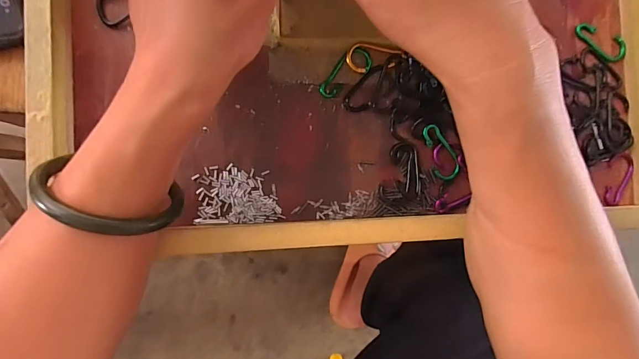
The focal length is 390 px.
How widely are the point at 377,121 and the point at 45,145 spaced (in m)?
0.217

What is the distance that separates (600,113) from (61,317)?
0.388 metres

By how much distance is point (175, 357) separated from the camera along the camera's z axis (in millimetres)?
744

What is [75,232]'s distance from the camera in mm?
175

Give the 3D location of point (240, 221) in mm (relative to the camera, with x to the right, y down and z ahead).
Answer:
(-55, 29, 270)

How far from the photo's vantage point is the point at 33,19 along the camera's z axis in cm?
23.4

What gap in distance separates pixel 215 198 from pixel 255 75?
3.65 inches

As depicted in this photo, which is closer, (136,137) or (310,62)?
(136,137)

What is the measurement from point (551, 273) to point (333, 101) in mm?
175

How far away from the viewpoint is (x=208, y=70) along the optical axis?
0.189 metres

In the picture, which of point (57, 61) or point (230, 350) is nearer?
point (57, 61)

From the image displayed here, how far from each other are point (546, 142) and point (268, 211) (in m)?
0.175

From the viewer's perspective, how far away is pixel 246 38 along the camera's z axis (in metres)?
0.200

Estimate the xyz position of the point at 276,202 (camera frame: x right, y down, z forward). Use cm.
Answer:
(-3.1, 1.7, 27.5)

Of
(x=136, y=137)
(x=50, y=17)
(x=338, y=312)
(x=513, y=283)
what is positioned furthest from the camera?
(x=338, y=312)

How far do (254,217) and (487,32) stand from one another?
0.599 ft

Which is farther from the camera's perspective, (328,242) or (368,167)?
(368,167)

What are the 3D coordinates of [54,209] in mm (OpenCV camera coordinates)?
(-121, 13, 176)

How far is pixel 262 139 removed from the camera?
0.909ft

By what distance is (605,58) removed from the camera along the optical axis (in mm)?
316

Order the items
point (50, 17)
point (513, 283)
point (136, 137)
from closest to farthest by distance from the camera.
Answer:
point (136, 137) < point (513, 283) < point (50, 17)

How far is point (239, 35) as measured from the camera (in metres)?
0.196

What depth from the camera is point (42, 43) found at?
0.233m
